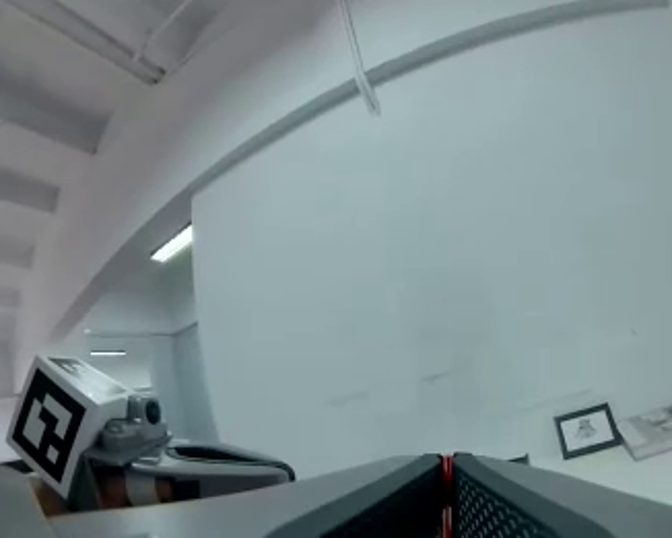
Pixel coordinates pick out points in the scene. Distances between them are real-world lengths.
How far is pixel <277, 312> to pixel <530, 161>?
Answer: ~38.4 inches
From the camera, how far is pixel <528, 374>?
Answer: ~25.8 inches
How much is the distance from pixel <431, 355> to pixel <528, 374>?
Answer: ~10.8 inches
How far would I have to move to get from pixel <326, 110> to pixel <217, 468> in a straight line?
Answer: ~51.0 inches
Give the depth of pixel <613, 97> relative to the camera.
Answer: ~25.4 inches
Quick one: depth of pixel <217, 468>?
Answer: ~7.2 inches
